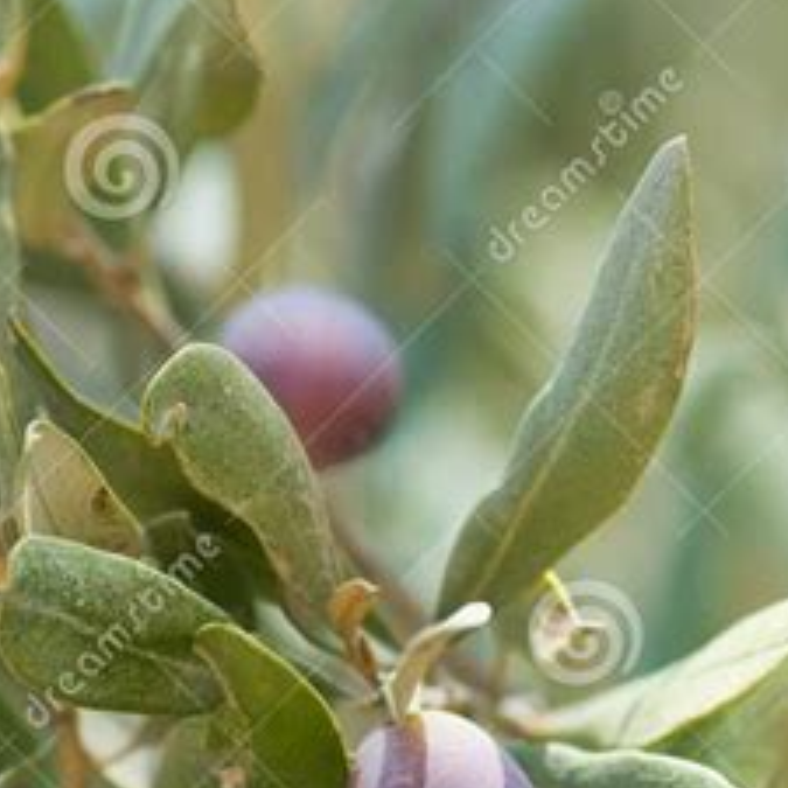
How far is the olive leaf at x=593, y=401 from me, looking through this camera? (in mm) No need to be exact.

376 mm

Estimate the distance between the camera and the spot at pixel x=415, y=218. (in mm) No need to be exact.

518 mm

Depth reading at the spot at pixel x=61, y=646? (in mm) No need to be exact.

366 mm

How far does the spot at pixel x=180, y=639 lie from the point of view of this shot? (in mm) No need to be exact.

371 mm

The spot at pixel x=246, y=681 — depth? (in mm) No need to be exact.

372 mm

